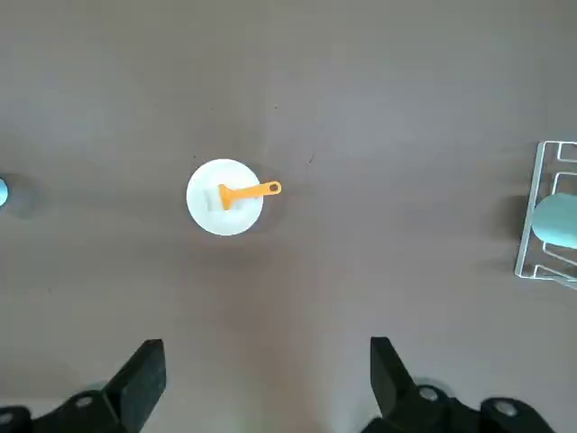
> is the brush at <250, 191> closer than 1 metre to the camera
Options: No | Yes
Yes
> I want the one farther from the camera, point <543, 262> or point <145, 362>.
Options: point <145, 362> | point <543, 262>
point <543, 262>
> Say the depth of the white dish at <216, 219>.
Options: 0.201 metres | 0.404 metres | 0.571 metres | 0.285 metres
0.571 metres
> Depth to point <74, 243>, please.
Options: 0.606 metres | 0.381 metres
0.606 metres
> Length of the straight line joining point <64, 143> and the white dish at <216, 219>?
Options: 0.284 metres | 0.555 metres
0.284 metres
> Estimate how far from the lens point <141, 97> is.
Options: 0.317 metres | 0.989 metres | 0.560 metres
0.560 metres
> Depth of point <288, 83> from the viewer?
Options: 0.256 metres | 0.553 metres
0.553 metres
